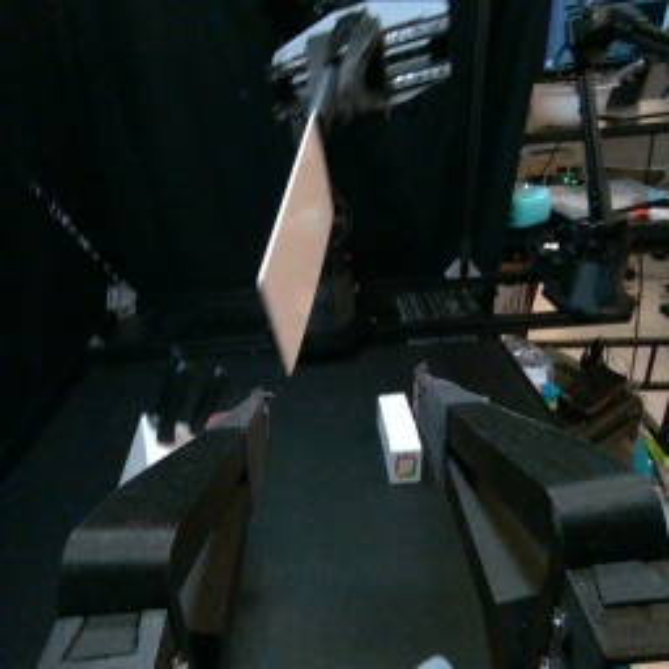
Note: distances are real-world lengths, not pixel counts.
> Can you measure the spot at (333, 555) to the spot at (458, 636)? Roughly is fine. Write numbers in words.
twelve centimetres
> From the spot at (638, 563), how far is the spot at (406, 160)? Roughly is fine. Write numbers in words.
eighty-one centimetres
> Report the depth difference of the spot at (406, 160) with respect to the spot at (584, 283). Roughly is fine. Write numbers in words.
fifteen centimetres
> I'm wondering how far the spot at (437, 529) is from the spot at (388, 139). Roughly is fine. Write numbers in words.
fifty-eight centimetres
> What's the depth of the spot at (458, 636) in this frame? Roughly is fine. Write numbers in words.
thirty-four centimetres
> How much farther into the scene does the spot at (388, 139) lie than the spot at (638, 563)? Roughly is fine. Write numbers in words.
seventy-three centimetres
